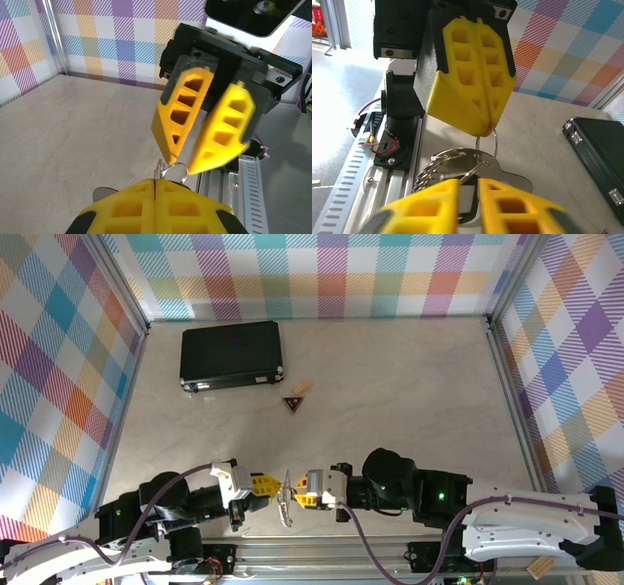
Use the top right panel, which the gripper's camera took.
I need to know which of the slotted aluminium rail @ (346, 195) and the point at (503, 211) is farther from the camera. It's the slotted aluminium rail @ (346, 195).
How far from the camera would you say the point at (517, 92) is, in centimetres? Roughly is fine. I'd estimate 71 centimetres.
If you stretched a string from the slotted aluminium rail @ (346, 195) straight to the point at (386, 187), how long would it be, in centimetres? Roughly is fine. Around 6 centimetres.
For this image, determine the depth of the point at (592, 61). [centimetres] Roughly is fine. Somewhere near 70 centimetres.
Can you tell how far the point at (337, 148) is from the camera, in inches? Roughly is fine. Its depth is about 15 inches.
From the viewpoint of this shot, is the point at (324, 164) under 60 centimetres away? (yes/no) Yes.
